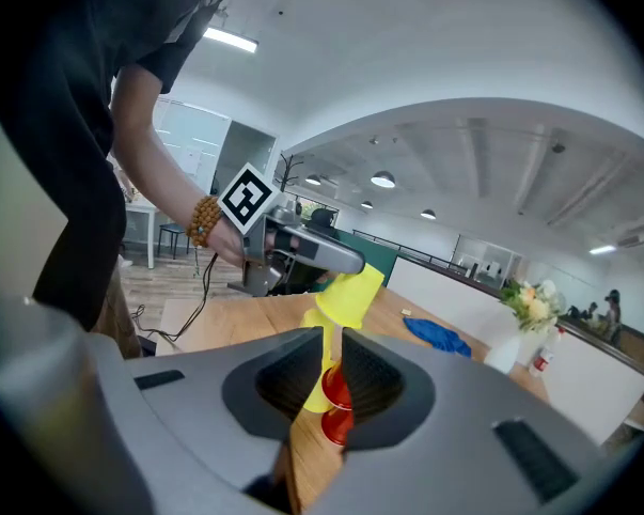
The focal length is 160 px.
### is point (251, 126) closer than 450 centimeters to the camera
Yes

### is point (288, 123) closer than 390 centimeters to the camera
Yes

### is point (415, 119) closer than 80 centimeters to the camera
No

